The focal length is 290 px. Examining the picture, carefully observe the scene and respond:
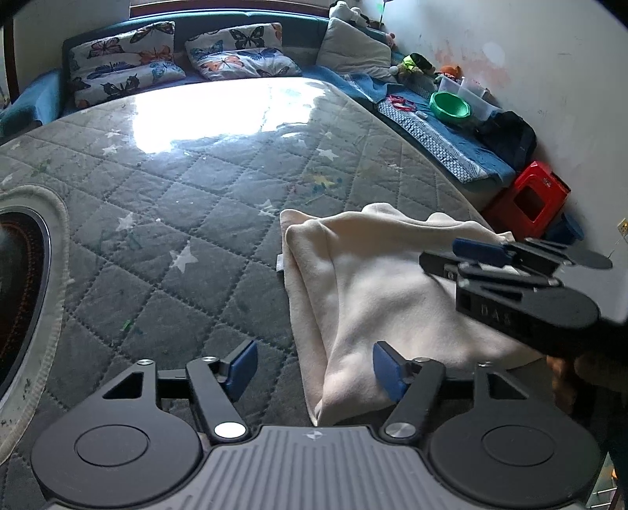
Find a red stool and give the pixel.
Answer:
(529, 195)

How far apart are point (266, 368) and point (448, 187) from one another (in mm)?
338

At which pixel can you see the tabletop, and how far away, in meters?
(165, 203), 0.233 meters

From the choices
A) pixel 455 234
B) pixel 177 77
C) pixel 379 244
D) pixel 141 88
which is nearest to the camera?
pixel 379 244

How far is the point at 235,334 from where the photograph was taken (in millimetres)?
183

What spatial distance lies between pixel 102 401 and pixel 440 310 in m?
0.206

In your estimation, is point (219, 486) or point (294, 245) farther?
point (294, 245)

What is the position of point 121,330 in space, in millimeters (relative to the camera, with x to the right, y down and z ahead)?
(-130, 36, 163)

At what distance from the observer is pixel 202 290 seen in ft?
0.641

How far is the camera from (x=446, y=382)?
86mm

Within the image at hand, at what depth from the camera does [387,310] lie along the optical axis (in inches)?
7.45

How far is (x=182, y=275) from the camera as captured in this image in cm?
19.8

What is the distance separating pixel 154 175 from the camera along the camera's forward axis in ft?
0.823

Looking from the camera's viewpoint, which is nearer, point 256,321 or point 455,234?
point 256,321

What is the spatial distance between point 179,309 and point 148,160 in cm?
19.2

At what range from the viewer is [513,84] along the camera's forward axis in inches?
49.70

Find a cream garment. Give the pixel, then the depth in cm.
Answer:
(377,298), 19.4 cm

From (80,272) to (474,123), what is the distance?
1.921 metres

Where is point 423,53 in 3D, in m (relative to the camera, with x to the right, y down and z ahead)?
(0.860, -1.769, 1.696)

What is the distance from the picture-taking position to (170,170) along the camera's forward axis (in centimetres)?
26.0
